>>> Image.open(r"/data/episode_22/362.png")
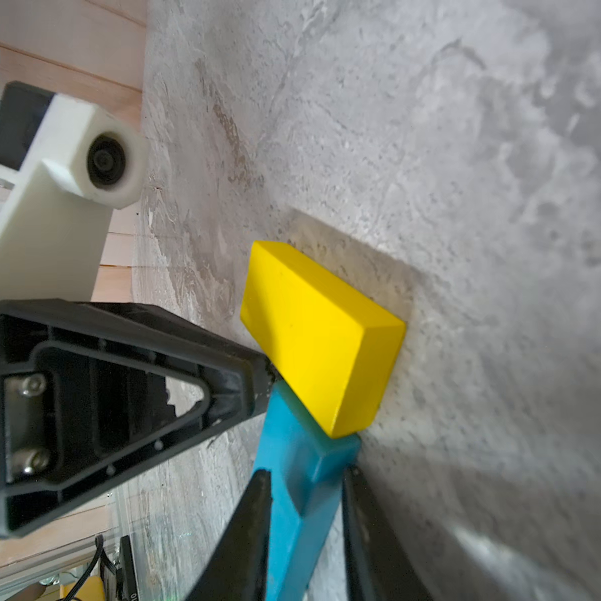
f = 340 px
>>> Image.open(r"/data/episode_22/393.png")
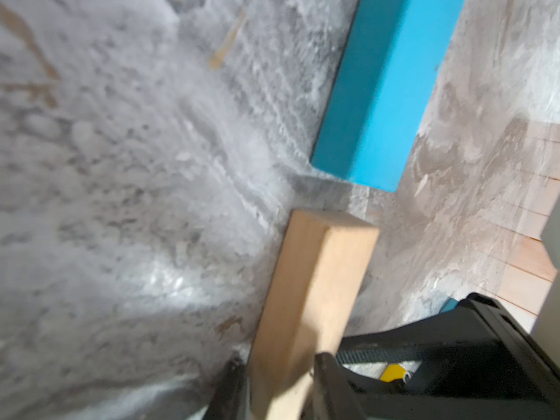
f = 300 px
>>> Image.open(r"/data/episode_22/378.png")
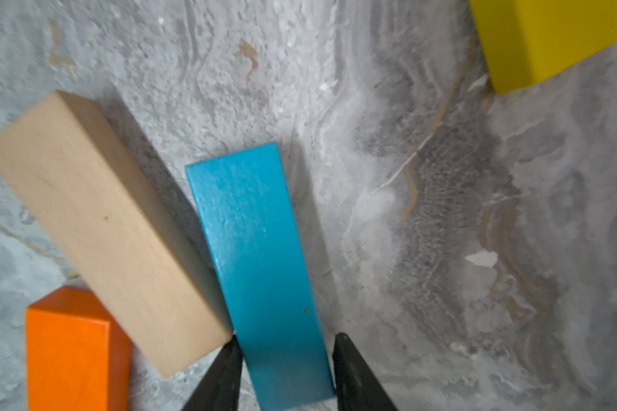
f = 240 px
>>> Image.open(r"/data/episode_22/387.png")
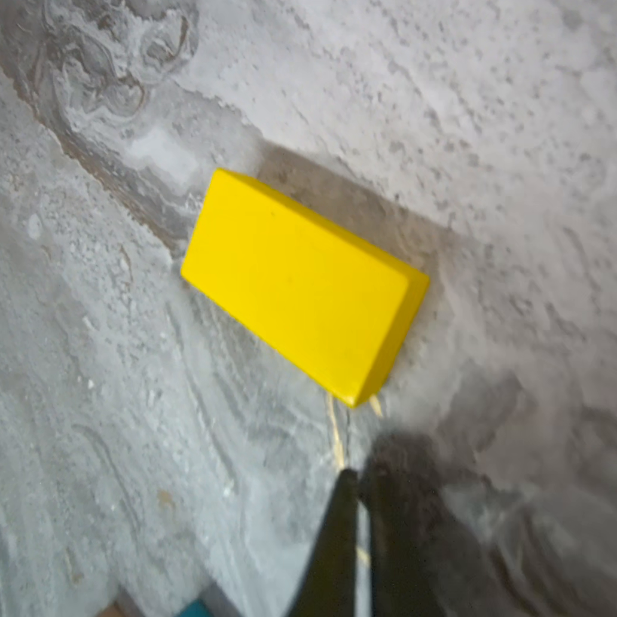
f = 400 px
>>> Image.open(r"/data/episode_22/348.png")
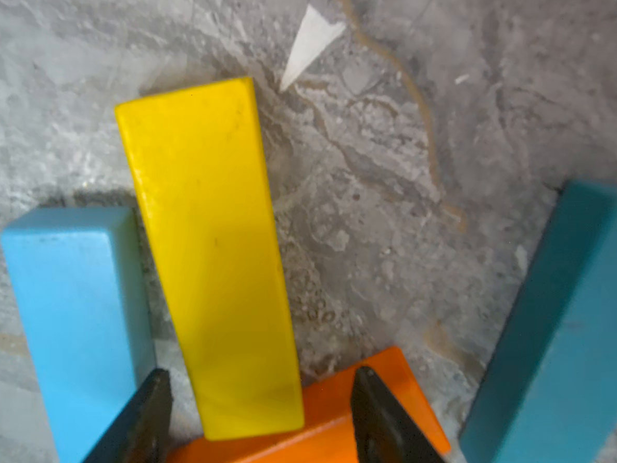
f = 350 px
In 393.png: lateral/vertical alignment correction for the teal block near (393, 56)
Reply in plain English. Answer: 2.7 cm right and 8.4 cm up to line up with the teal block near (393, 56).
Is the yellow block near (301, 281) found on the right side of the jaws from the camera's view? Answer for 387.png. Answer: no
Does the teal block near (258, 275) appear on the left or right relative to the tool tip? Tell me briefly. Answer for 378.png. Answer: Left!
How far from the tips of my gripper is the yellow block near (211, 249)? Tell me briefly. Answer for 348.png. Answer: approx 4.2 cm
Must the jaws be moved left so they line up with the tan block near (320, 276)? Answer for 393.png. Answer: no
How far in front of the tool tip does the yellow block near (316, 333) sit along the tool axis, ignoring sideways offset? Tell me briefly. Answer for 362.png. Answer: About 1.0 cm, forward only.
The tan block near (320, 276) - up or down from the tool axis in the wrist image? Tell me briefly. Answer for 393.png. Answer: Up, in the image.
